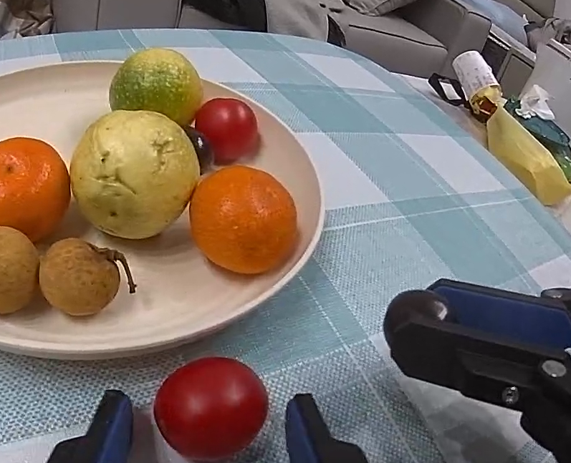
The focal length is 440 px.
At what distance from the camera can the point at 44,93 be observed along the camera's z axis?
0.713 ft

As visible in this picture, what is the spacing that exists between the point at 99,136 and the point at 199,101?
85mm

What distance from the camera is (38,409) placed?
0.360ft

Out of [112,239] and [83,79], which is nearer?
[112,239]

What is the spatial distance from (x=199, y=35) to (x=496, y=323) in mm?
369

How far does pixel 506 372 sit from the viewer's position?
101 mm

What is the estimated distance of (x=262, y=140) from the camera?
0.229 metres

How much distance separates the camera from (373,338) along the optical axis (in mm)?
174

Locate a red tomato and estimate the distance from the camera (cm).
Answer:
[210, 408], 10.3 cm

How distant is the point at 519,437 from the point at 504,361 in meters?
0.087

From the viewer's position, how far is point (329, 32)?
1.068m

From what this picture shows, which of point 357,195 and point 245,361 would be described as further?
point 357,195

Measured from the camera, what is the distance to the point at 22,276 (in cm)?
11.7

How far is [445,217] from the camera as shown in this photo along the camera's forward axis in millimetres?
266

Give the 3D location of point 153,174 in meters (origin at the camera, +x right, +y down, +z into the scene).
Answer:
(-0.043, -0.019, 0.140)

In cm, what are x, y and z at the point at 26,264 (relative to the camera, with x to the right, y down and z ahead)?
(-7.9, 0.9, 11.9)
